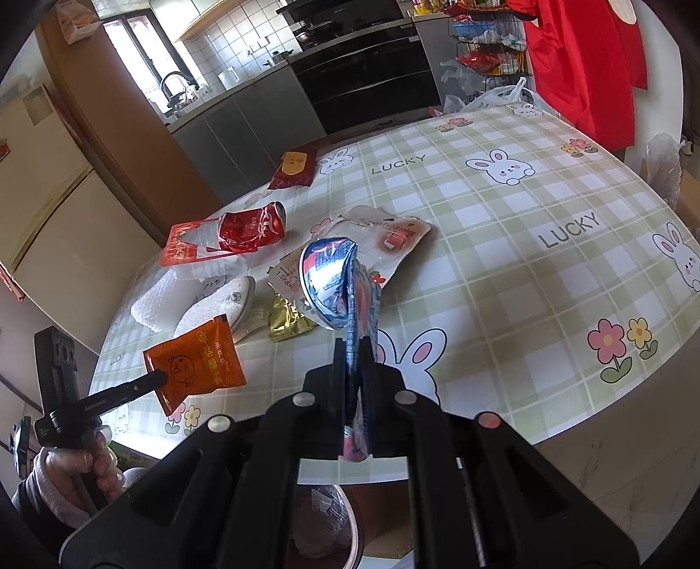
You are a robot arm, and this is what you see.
Operator: How far is point (416, 466) to point (343, 79)? Report lengths in cm. Round it.
Robot: 208 centimeters
Operator: What's the z-distance of point (469, 86) from the camera? Report lengths in cm. Round it.
Robot: 108 centimeters
Operator: distance from camera to point (416, 466)? Report lengths in cm. Round it.
Robot: 5 centimeters
Operator: Is point (453, 372) nearer to the camera than point (492, 228), or the other way round?
Robot: point (453, 372)
